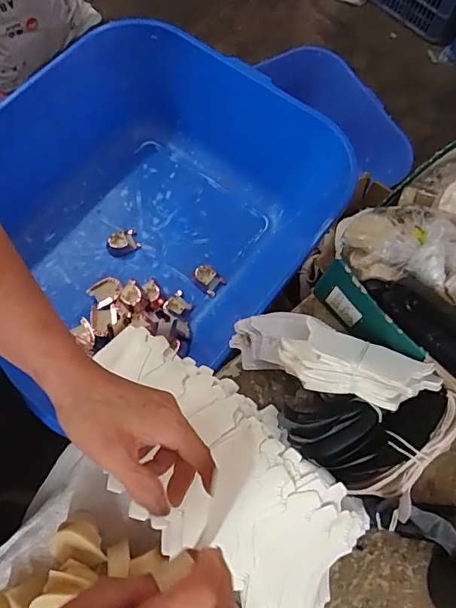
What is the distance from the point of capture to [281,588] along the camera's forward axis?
40.9 centimetres

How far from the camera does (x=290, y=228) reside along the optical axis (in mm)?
845

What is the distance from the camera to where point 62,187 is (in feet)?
2.773

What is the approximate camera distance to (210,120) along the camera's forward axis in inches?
33.55

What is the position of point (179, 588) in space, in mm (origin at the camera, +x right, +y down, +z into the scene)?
(-25, 146, 242)

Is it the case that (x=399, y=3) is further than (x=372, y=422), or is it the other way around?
(x=399, y=3)

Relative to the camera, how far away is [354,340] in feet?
1.534

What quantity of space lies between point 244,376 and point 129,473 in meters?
0.230

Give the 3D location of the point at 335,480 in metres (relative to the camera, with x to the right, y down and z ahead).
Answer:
(0.098, 0.161, 0.430)

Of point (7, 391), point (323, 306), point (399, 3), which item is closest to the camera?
point (323, 306)

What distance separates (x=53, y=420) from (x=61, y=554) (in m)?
0.190

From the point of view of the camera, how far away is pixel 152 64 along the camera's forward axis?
82.9 centimetres

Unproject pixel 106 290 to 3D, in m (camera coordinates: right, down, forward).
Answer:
(-0.202, -0.022, 0.786)

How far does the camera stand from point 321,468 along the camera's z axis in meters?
0.431

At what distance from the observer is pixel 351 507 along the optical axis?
17.45 inches

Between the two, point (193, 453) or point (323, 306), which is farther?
point (323, 306)

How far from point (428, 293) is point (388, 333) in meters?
0.057

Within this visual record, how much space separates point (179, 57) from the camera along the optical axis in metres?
0.804

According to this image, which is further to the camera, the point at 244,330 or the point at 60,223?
the point at 60,223

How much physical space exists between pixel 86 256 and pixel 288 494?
22.23 inches

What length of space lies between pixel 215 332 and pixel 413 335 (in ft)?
1.235

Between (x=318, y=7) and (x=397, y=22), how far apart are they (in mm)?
304

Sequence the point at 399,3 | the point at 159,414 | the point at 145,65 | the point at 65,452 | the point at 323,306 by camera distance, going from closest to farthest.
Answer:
the point at 159,414 < the point at 65,452 < the point at 323,306 < the point at 145,65 < the point at 399,3
